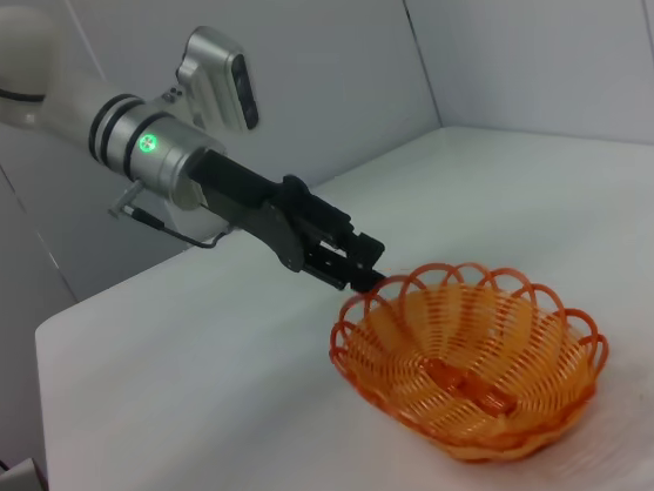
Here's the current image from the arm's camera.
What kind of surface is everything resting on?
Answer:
A plain white tabletop
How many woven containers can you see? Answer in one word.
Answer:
One
Estimate the depth separation of the spot at pixel (x=554, y=67) relative to the basket at (x=472, y=356). Answer in a sentence.
Answer:
Relative to the basket at (x=472, y=356), the spot at pixel (x=554, y=67) is further back by 11.6 in.
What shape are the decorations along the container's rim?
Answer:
Rounded, overlapping loops
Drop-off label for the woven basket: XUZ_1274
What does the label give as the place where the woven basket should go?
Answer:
The label says the woven basket should go to XUZ_1274.
